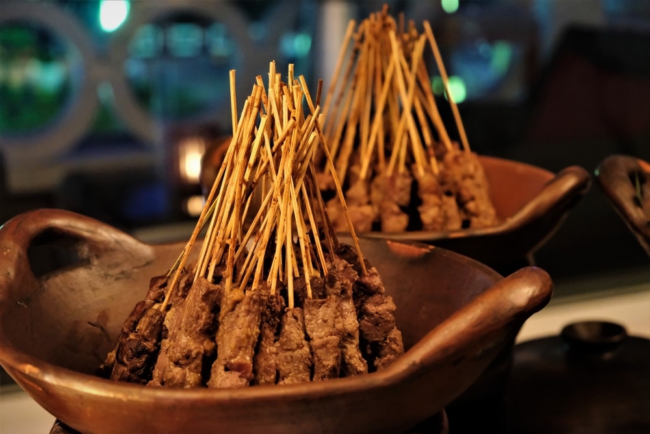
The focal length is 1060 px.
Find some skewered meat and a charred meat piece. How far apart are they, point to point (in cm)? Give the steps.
Skewered meat: pixel (262, 276), depth ≈ 77.4 cm
Charred meat piece: pixel (188, 336), depth ≈ 72.5 cm
Difference in the image plane ≈ 6.1 cm
Depth difference = 77.4 - 72.5 = 4.9 cm
Distance = √(difference in the image plane² + depth difference²) = √(6.1² + 4.9²) = 7.8 cm
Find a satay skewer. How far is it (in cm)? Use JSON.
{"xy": [447, 86], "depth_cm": 100.8}
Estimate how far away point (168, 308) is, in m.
0.76
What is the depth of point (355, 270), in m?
0.80
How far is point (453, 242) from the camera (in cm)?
86.6
